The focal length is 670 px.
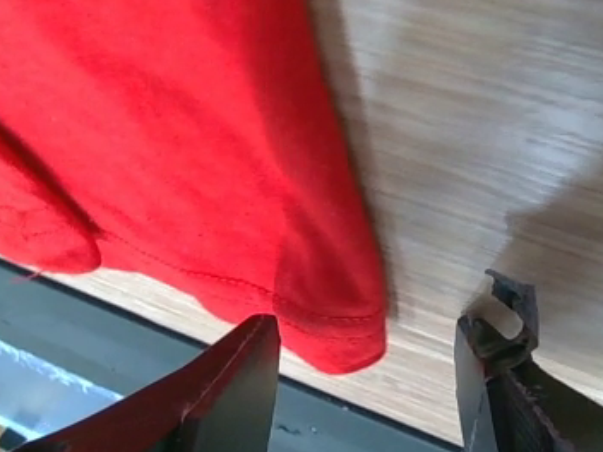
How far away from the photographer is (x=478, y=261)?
12.3cm

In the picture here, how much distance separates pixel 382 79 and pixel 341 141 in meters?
0.017

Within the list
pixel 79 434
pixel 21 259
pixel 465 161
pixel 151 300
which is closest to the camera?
pixel 79 434

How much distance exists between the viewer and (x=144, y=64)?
119 millimetres

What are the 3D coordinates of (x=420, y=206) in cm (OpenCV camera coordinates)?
(2.1, -0.4, 11.9)

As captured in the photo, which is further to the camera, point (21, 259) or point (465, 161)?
point (21, 259)

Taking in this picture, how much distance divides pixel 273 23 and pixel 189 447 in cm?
5.8

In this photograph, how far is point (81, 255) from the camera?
0.186 metres

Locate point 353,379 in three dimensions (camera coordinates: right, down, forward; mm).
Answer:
(16, 47, 202)

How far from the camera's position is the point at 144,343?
26.6 cm

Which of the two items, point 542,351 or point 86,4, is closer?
point 86,4

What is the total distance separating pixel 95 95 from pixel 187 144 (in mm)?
19

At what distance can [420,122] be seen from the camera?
4.05 inches

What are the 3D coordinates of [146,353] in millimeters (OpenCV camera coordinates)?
(-61, 51, 274)

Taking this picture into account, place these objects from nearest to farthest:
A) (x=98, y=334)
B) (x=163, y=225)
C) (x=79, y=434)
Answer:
1. (x=79, y=434)
2. (x=163, y=225)
3. (x=98, y=334)

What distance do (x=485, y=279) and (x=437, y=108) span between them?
4.3cm

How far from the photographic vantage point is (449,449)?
0.689 feet

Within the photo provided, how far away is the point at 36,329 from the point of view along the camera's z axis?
1.061 feet

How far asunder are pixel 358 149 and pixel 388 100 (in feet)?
0.048

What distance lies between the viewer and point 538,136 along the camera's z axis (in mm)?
93

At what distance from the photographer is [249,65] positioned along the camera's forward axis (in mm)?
102

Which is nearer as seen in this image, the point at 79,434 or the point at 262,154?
the point at 79,434

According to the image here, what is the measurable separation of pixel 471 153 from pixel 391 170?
1.7 cm
